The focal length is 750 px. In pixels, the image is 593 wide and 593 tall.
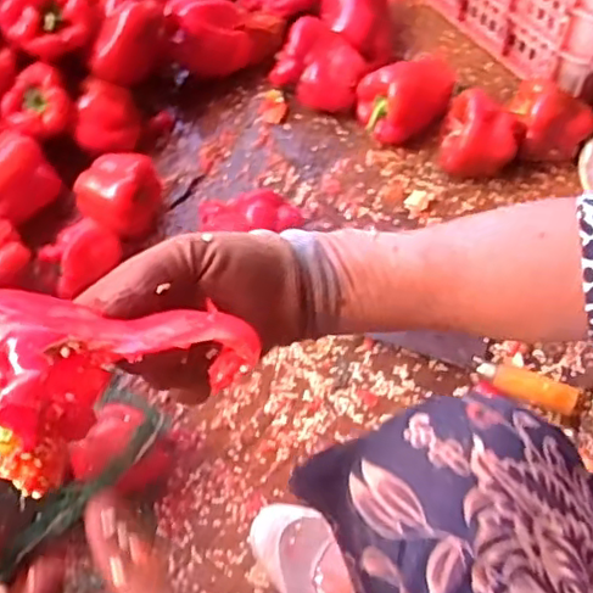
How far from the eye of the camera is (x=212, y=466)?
763mm

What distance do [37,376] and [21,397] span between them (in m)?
0.01

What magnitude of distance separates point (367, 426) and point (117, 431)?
0.886ft

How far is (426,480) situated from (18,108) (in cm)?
73.3

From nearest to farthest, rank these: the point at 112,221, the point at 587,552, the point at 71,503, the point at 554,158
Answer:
the point at 587,552
the point at 71,503
the point at 112,221
the point at 554,158

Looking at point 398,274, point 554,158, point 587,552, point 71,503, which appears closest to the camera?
point 587,552

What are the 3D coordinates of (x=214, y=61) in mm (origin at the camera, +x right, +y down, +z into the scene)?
(-106, -299, 988)

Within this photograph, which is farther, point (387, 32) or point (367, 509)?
point (387, 32)

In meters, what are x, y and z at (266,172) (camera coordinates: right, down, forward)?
(-0.039, -0.154, 0.955)

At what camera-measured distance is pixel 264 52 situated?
1.00 metres

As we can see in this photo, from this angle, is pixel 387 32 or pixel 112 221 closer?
pixel 112 221

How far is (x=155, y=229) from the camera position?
89.8cm

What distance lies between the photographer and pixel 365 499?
34.1 cm

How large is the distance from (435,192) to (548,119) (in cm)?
15.5

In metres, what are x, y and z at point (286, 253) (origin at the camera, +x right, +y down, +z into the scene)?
(-0.006, -0.023, 0.413)

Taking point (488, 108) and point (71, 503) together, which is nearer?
point (71, 503)

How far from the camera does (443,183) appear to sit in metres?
0.97

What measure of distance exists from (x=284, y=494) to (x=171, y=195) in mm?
404

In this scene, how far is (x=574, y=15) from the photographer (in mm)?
900

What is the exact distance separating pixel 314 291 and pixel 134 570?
18.1 centimetres

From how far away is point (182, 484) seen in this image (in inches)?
29.55

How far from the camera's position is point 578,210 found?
0.42 metres

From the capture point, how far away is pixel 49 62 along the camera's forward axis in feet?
2.86
